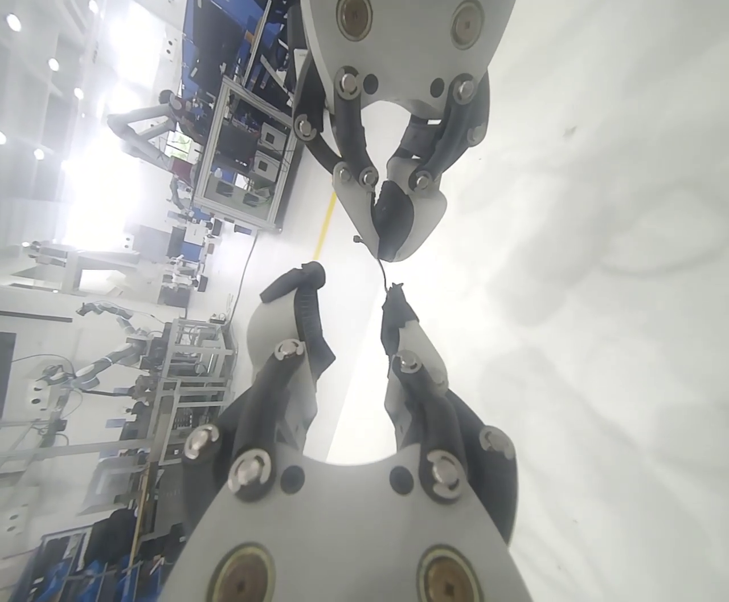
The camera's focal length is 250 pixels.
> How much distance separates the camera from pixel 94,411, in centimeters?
approx. 335.5 cm
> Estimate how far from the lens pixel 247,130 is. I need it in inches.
approx. 110.5 in
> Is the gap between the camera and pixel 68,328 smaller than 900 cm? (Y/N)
Y
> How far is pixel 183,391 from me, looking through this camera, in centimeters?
approx. 327.0 cm
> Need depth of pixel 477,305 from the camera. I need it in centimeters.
approx. 25.9 cm
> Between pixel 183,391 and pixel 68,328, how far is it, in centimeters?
approx. 211.4 cm
